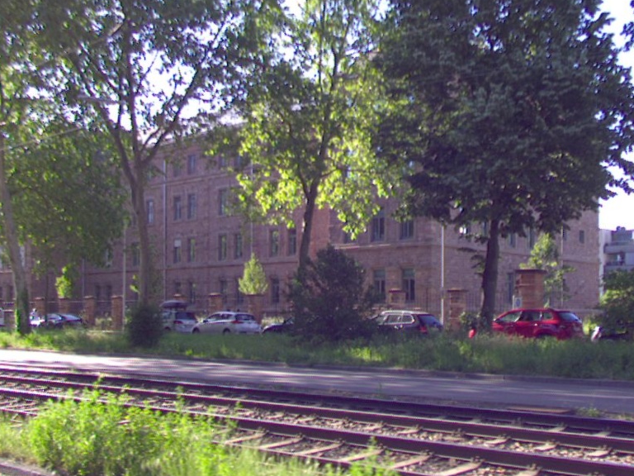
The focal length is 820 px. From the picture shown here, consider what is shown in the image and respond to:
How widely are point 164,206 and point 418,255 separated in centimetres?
3448

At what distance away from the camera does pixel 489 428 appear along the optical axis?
11490mm

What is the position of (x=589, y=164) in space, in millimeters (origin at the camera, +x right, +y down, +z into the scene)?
(8685, -2258, 25779)

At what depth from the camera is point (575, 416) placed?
1170 cm

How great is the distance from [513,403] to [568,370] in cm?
541

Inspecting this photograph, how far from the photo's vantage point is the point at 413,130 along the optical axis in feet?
92.3

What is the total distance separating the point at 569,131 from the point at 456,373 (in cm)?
765

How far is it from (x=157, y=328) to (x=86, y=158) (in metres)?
9.69

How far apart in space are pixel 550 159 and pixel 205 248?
159ft

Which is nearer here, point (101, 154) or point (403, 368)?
point (403, 368)

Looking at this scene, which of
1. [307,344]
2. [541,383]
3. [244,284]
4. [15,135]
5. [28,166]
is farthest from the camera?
[244,284]

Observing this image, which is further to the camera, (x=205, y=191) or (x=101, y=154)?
(x=205, y=191)

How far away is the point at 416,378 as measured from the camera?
71.1ft

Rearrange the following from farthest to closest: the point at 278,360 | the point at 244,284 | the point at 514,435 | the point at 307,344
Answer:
the point at 244,284 > the point at 307,344 > the point at 278,360 > the point at 514,435

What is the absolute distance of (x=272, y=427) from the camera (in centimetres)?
1185

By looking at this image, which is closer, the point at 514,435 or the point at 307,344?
the point at 514,435

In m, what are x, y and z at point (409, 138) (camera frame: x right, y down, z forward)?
(3.59, -3.68, 31.75)

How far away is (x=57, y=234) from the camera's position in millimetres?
43596

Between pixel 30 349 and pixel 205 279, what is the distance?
115ft

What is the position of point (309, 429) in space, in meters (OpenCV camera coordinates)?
(-0.10, 2.65, 11.64)

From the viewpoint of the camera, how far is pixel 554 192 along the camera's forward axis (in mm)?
23835

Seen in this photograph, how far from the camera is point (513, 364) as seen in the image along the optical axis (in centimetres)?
2011

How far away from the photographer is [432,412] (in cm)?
1239
